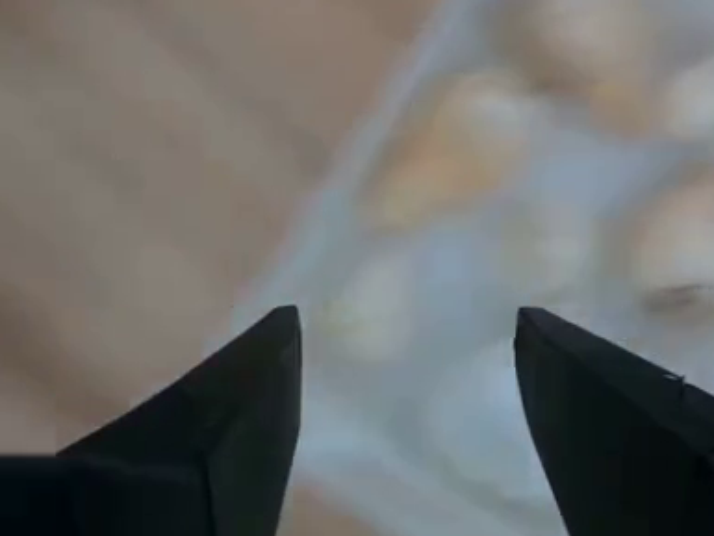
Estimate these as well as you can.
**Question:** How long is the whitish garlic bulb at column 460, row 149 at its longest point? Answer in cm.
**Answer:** Around 8.3 centimetres long.

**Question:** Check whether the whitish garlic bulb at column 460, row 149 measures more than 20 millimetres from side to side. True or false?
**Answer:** true

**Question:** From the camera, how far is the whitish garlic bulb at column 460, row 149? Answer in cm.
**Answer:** About 23.6 centimetres from the camera.

